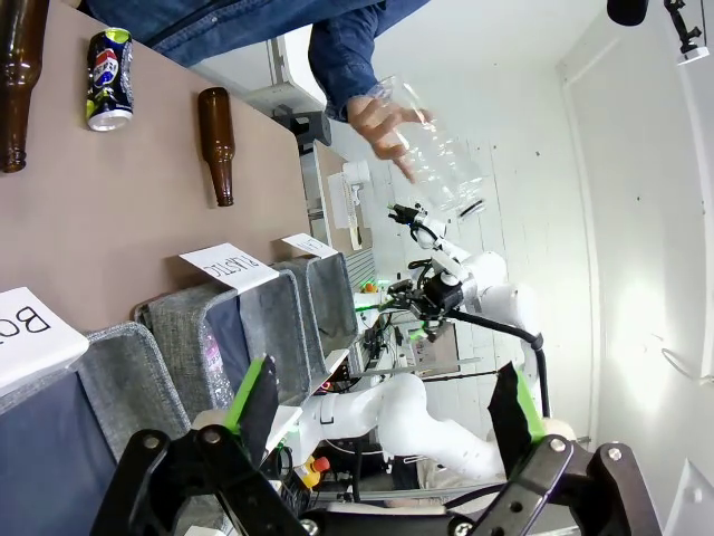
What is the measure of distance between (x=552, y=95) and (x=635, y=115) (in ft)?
3.945

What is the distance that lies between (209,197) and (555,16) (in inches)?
115.09

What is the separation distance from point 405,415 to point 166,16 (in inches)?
34.85

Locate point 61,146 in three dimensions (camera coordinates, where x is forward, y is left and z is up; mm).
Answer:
(322, 302, 130)

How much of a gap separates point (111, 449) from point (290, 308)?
382mm

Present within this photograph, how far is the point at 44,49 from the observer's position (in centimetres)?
28.0

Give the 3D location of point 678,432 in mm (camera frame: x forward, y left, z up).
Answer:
(1890, -2104, -1036)

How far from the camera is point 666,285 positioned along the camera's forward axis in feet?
6.667

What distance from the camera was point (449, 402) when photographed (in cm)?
354.2

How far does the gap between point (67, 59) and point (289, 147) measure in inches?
28.26

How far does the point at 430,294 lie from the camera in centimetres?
84.2

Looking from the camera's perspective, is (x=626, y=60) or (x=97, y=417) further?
(x=626, y=60)

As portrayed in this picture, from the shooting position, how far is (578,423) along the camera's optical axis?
3.561 meters

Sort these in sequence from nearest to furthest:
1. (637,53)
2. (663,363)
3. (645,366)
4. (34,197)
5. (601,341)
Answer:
(34,197) < (637,53) < (663,363) < (645,366) < (601,341)

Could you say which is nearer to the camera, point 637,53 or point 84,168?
point 84,168

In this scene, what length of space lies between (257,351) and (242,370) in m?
0.054

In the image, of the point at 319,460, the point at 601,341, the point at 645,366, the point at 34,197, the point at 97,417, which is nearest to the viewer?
the point at 34,197

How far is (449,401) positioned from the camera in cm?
353.9

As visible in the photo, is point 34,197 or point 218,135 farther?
point 218,135

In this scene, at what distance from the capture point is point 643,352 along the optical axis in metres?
2.430

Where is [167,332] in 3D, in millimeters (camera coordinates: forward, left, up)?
(401, 204, -63)

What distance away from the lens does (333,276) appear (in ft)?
3.272

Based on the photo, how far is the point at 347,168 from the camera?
90.12 inches
